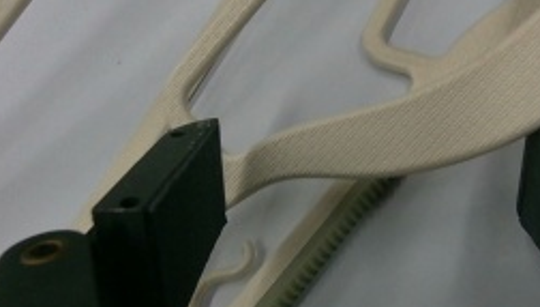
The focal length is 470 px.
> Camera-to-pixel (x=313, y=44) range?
0.15 m
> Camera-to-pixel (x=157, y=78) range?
0.18 m
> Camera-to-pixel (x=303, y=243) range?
0.12 m
